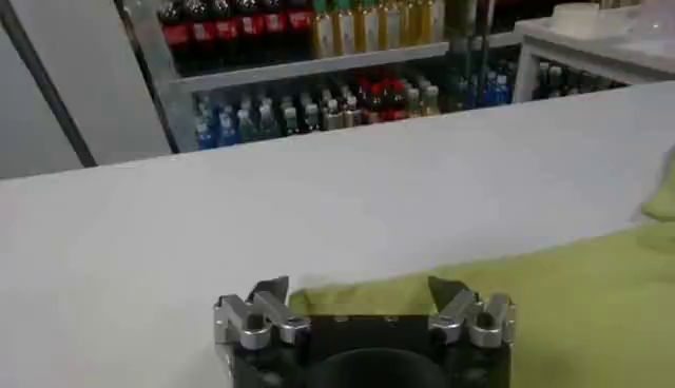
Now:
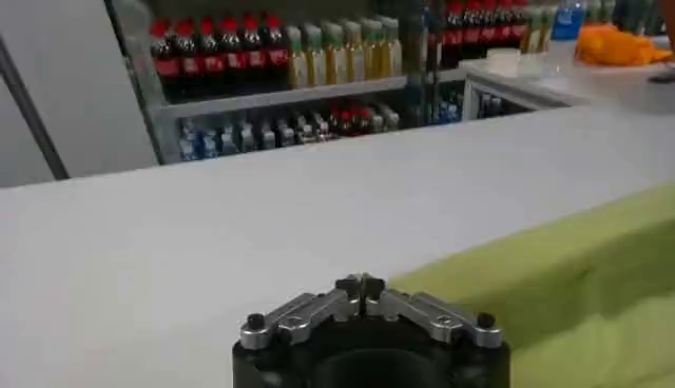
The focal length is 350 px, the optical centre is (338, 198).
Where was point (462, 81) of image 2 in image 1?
[517, 46]
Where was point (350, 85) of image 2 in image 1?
[383, 53]
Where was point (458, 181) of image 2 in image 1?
[538, 195]
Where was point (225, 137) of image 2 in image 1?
[242, 114]
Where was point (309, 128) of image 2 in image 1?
[335, 103]
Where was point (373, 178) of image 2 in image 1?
[412, 185]
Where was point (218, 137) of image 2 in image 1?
[235, 114]
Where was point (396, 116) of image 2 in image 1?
[434, 89]
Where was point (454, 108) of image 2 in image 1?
[503, 79]
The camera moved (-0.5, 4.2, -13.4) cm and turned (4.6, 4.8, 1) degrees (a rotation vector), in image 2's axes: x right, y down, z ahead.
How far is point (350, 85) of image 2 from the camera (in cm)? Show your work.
In image 1: (383, 53)
Lens distortion: small
Corrected for the turn = (383, 53) rotated by (-4.6, -4.8, -1) degrees = (350, 85)
Disparity in x = 350 - 350 = 0 px, too small to triangulate
Depth ≈ 127.8 cm
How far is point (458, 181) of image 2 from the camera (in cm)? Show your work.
In image 1: (538, 195)
Lens distortion: small
Corrected for the turn = (538, 195) rotated by (-4.6, -4.8, -1) degrees = (501, 220)
Disparity in x = 501 - 458 = 43 px
Pixels from centre = 501 - 338 = 163 px
Depth = (focal length × move right - pixels from centre × move ahead) / disparity = (350 × (-0.5) - 163 × (-13.4)) / 43 = (-175 - (-2184.2)) / 43 = 2009.2 / 43 = 46.7 cm
